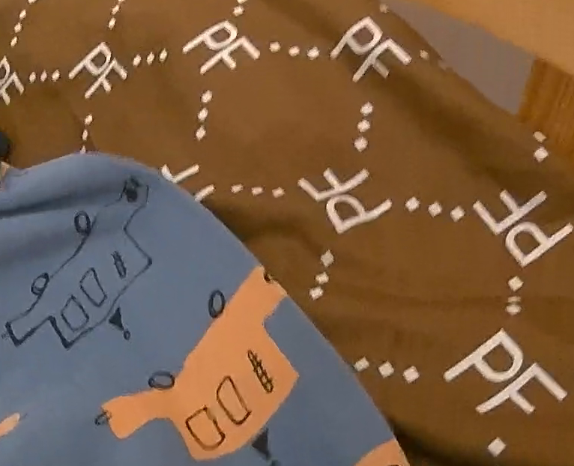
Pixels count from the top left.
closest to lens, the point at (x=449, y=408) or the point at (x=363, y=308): the point at (x=449, y=408)
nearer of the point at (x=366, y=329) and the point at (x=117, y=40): the point at (x=366, y=329)
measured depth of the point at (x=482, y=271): 8.1 inches
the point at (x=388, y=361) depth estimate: 7.6 inches
